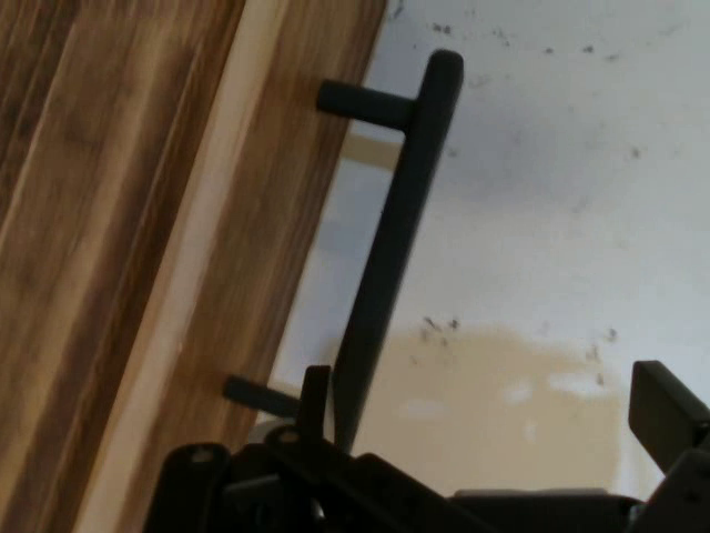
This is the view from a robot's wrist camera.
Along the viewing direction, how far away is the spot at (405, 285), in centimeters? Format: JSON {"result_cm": 33.4}
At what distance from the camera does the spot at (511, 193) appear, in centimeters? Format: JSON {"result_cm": 33.1}
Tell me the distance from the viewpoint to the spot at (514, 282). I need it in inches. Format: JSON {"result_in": 12.7}
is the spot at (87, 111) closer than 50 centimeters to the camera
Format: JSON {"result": true}
